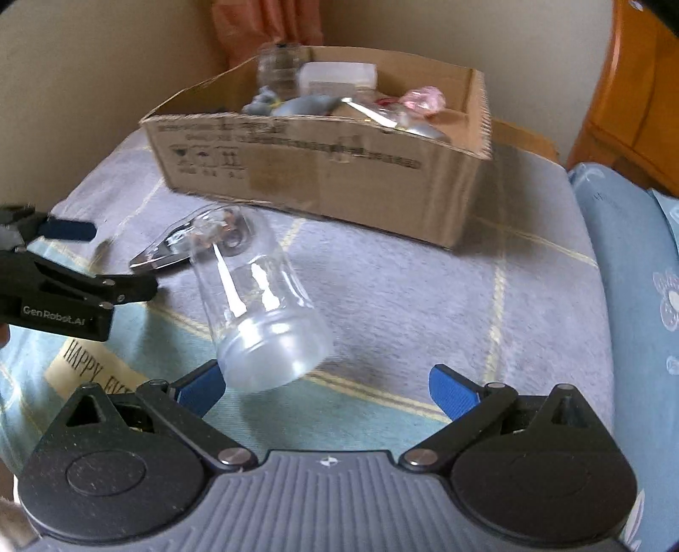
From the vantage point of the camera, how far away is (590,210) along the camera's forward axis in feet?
1.380

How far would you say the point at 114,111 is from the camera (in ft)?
1.453

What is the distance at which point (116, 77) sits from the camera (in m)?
0.403

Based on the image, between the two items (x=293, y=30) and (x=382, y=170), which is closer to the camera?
(x=382, y=170)

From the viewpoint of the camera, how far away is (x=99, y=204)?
9.86 inches

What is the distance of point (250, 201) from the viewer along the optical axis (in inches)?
8.93

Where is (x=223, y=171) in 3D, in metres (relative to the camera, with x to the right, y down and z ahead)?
(-0.075, -0.087, 0.210)

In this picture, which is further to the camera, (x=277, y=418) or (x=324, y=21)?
(x=324, y=21)

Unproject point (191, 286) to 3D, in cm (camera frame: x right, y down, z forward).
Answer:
(-8.9, -0.3, 19.5)

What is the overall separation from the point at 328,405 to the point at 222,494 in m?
0.109

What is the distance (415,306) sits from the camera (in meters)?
0.181

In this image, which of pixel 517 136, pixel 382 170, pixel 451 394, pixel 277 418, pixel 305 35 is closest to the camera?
pixel 451 394

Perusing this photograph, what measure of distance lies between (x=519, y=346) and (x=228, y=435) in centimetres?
17.0

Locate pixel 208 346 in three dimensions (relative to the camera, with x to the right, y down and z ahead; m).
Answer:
(-0.068, 0.032, 0.171)

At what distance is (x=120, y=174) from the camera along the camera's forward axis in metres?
0.276

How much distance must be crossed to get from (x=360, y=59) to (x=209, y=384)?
0.382 meters

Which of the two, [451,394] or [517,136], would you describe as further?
[517,136]

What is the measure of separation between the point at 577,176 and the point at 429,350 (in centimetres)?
66.6

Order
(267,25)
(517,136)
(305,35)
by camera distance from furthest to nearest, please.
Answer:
1. (305,35)
2. (267,25)
3. (517,136)

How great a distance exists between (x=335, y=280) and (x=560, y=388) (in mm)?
141

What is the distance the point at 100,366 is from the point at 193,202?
149 millimetres

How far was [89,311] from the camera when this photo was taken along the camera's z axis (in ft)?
0.376

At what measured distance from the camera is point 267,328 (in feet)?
0.388
